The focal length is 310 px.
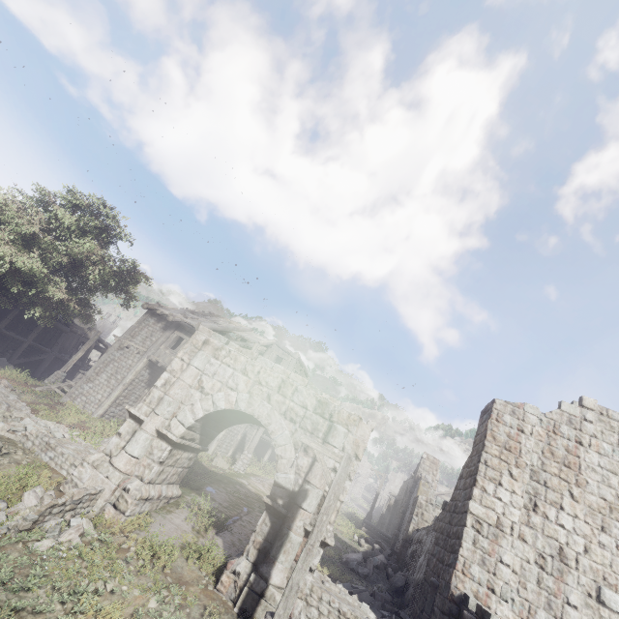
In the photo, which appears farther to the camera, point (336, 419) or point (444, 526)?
point (444, 526)

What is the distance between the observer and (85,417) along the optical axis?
17219mm

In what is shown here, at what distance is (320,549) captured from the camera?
28.3 feet

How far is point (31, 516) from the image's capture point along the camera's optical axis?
7.30m

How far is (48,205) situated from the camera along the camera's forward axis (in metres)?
20.8

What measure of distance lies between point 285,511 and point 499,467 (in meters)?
6.50

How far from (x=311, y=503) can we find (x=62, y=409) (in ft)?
52.0

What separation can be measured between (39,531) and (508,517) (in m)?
12.1

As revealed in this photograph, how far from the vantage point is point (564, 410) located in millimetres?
10164

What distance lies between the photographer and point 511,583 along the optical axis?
823 cm

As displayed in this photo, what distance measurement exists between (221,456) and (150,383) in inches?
275

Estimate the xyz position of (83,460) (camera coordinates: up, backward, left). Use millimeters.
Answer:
(-4803, -9820, 7166)

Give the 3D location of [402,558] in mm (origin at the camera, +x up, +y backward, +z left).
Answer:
(-12850, -15969, -4816)

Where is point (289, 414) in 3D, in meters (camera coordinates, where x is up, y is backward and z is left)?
(-3.55, -10.48, 0.67)

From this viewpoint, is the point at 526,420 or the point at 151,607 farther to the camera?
the point at 526,420

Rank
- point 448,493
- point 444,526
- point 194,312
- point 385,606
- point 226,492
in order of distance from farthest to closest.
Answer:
1. point 448,493
2. point 194,312
3. point 226,492
4. point 444,526
5. point 385,606

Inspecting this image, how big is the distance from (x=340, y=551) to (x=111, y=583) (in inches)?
463

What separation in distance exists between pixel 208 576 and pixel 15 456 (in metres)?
7.37

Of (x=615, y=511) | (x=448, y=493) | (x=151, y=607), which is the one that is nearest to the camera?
(x=151, y=607)

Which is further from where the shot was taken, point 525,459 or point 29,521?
point 525,459

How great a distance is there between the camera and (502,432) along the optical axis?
9.78 m

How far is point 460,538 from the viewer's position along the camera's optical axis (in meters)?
8.65

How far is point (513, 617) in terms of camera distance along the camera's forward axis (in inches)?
311
